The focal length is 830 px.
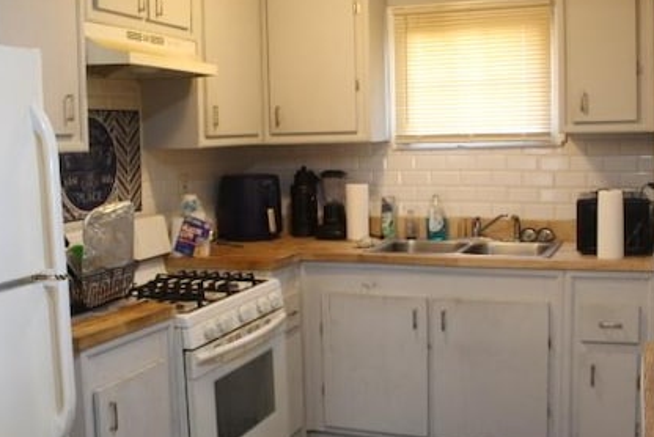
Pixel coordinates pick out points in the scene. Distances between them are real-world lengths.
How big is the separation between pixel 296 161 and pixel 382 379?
4.34ft

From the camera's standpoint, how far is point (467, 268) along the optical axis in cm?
343

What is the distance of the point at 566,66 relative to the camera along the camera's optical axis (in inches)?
140

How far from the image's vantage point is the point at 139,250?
343cm

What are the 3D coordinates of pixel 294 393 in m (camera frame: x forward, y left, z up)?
(3.65, 0.14, -0.77)

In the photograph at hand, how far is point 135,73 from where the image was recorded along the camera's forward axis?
3.32m

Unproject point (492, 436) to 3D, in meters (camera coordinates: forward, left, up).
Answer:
(3.50, -0.70, -0.92)

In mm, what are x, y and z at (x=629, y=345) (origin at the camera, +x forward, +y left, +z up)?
(3261, -1196, -500)

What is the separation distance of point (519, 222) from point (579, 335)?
760 mm

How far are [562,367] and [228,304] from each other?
4.58 feet

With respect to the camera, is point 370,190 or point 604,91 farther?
point 370,190

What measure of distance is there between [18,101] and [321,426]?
7.63 ft

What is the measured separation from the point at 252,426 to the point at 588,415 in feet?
4.46

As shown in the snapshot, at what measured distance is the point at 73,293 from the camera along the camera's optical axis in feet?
8.51

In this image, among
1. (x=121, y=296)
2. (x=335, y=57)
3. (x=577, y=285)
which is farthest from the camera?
(x=335, y=57)

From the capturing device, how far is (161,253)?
141 inches

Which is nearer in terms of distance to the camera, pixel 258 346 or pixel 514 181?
pixel 258 346

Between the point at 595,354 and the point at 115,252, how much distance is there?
1910mm

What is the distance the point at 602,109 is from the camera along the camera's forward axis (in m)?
3.51

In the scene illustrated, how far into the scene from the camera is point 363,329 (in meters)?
3.62

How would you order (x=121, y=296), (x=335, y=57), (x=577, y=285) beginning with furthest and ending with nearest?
(x=335, y=57) → (x=577, y=285) → (x=121, y=296)

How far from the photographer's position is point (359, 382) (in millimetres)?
3673
